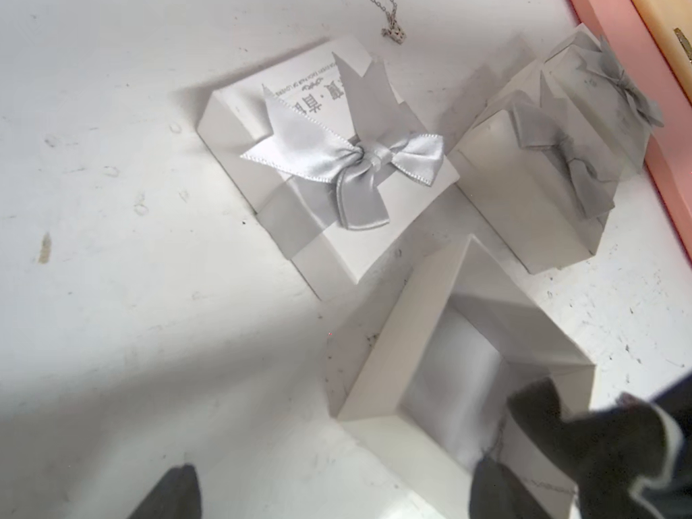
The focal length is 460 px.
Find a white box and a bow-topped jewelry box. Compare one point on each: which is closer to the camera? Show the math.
White box: at (469, 341), depth ≈ 19.4 cm
Bow-topped jewelry box: at (326, 150), depth ≈ 15.4 cm
Compare the depths: 15.4 < 19.4
Closer: bow-topped jewelry box
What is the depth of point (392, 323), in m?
0.171
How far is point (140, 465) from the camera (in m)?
0.121
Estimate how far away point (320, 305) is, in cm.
16.6
